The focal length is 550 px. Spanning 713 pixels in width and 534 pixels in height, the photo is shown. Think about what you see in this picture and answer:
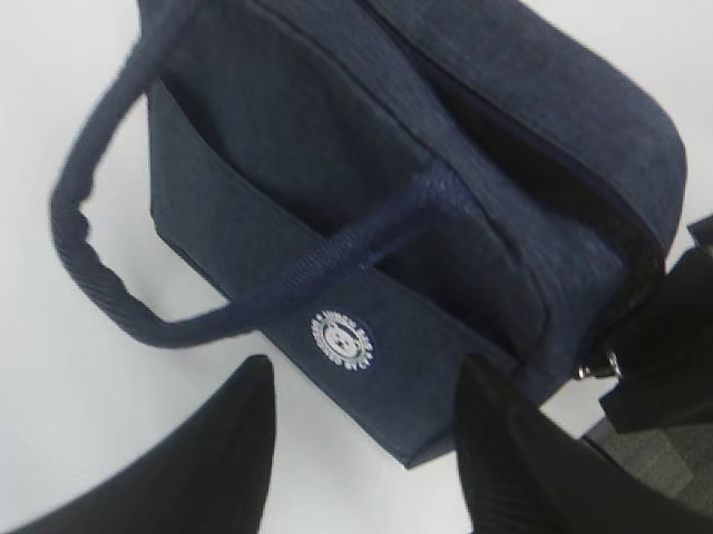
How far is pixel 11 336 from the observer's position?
0.296m

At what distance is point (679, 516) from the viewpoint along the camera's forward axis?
64 mm

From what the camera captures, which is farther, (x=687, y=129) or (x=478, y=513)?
(x=687, y=129)

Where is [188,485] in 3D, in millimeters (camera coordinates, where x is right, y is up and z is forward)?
(-22, -31, 71)

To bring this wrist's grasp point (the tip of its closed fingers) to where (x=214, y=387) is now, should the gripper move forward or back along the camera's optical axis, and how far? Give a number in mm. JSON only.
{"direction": "forward", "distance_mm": 193}

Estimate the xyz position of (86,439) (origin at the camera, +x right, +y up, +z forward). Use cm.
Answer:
(-14.0, -9.9, 28.6)

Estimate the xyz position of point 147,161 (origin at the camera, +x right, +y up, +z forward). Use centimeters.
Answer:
(-13.5, 5.6, 35.4)

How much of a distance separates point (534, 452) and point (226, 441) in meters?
0.045

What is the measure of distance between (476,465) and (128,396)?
249 millimetres

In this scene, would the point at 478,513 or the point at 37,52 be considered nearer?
the point at 478,513

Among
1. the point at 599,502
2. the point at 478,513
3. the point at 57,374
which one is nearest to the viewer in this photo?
the point at 599,502

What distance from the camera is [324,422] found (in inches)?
12.77

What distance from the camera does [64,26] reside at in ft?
1.241

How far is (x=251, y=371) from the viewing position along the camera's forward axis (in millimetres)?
108

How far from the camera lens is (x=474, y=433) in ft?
0.340

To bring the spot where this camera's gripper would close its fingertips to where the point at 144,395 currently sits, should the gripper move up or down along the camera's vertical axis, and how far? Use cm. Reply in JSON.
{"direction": "down", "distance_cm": 4.9}

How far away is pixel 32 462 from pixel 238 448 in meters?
0.248

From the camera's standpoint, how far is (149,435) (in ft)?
0.969

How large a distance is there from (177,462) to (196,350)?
25.3 cm

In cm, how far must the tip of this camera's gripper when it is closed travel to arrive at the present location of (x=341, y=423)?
21.8

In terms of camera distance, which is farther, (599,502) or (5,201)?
(5,201)

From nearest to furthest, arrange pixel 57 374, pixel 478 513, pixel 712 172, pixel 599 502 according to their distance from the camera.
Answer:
pixel 599 502 < pixel 478 513 < pixel 57 374 < pixel 712 172

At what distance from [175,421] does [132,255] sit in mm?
101

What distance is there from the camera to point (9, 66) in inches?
14.00

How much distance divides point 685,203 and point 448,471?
325 millimetres

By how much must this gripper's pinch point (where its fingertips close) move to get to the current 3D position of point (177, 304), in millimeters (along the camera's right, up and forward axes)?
(-109, -1, 206)

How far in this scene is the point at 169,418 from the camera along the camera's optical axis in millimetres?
301
